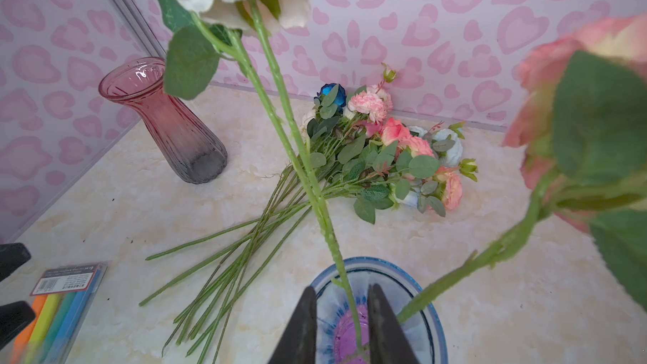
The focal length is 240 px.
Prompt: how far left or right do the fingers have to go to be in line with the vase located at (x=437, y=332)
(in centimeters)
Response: Right 6.4 centimeters.

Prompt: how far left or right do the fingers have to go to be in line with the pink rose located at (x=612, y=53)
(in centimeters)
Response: Right 8.6 centimeters.

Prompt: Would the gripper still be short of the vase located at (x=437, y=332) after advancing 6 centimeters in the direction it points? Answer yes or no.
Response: No.

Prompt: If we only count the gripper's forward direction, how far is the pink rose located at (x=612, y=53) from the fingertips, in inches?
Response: Around 0.7 inches.

